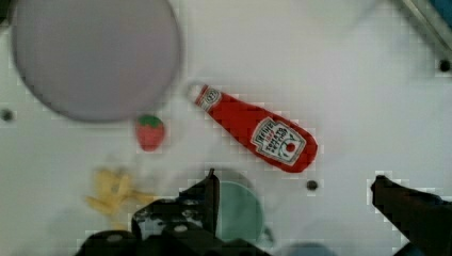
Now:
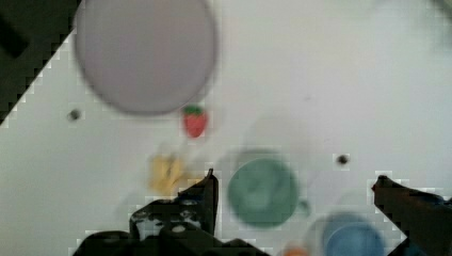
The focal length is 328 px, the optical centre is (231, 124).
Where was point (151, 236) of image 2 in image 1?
on the gripper
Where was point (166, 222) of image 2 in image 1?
on the gripper
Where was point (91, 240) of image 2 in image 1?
on the gripper
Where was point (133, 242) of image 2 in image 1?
on the gripper
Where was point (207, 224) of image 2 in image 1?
on the gripper
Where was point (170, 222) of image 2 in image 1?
on the gripper
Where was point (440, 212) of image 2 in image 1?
on the gripper
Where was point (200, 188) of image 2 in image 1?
on the gripper
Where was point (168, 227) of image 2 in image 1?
on the gripper
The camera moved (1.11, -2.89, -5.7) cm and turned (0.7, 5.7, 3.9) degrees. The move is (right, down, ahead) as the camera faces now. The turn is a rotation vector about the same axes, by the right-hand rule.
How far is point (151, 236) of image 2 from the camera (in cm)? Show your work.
Same point in image 1: it moves with the camera, so can't triangulate
Depth by eye: about 10.6 cm
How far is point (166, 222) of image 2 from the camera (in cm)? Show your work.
Same point in image 1: it moves with the camera, so can't triangulate
Depth by eye: about 10.7 cm
